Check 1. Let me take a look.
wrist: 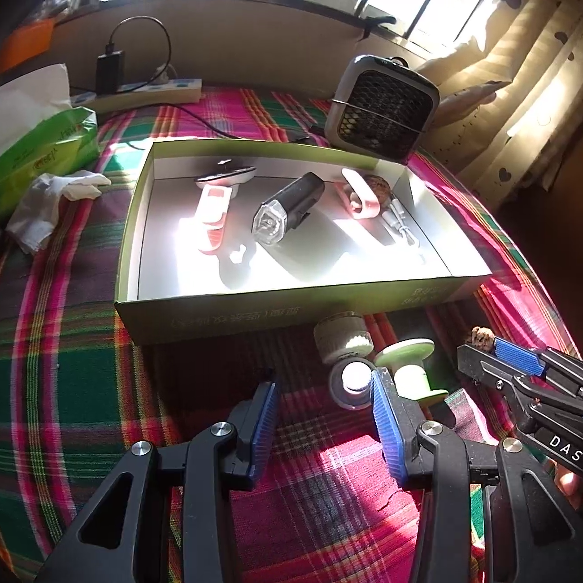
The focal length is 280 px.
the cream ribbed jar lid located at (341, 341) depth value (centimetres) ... 12.6
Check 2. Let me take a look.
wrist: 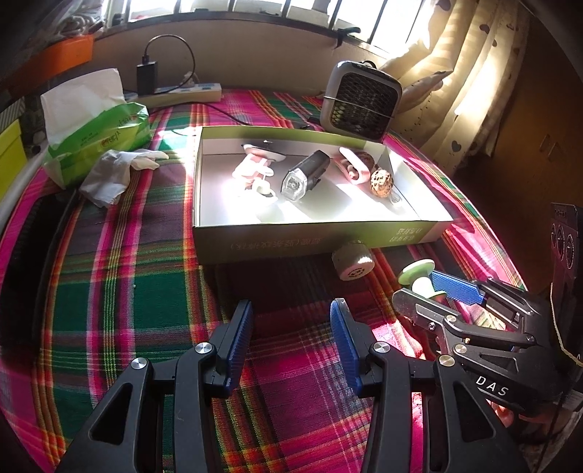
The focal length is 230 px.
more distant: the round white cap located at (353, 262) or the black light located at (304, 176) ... black light
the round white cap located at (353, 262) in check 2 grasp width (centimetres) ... 2.7
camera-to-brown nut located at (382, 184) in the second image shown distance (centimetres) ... 22.0
